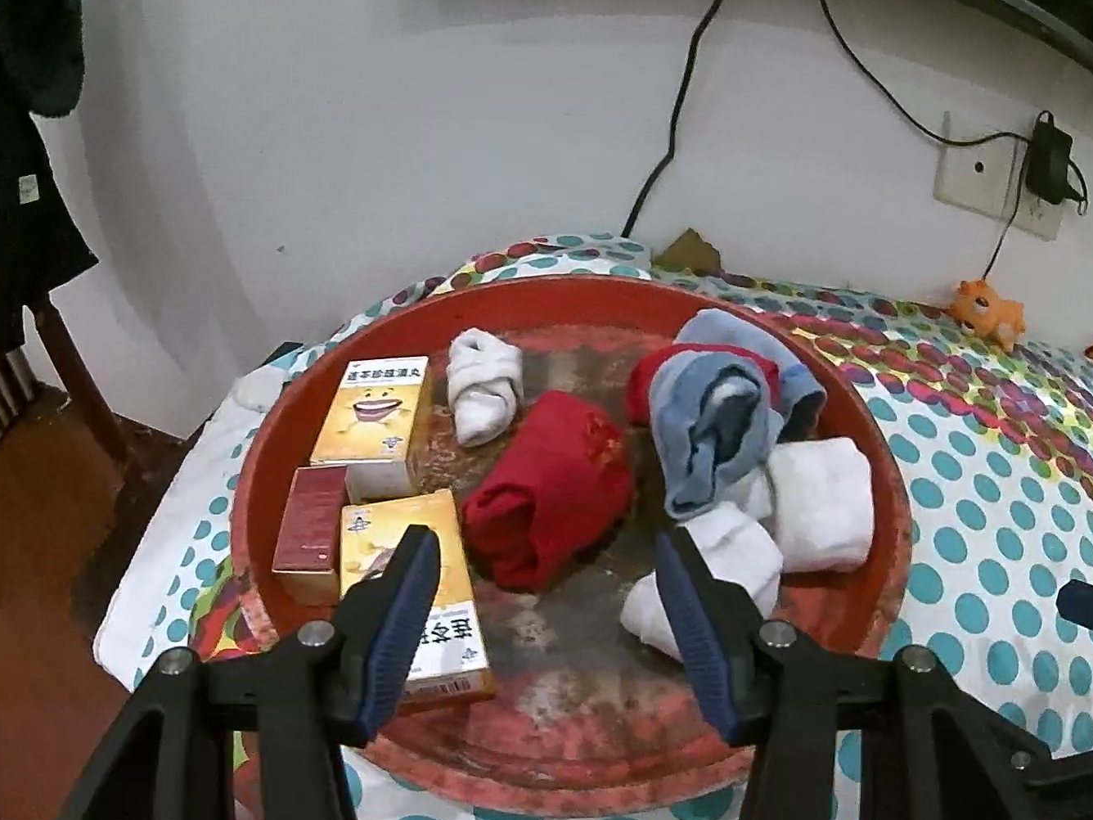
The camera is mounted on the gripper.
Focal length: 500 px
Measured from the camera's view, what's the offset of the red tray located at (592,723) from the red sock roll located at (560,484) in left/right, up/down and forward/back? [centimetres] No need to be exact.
Right by 1 centimetre, then down by 9 centimetres, then back by 3 centimetres
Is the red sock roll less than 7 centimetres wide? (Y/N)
Y
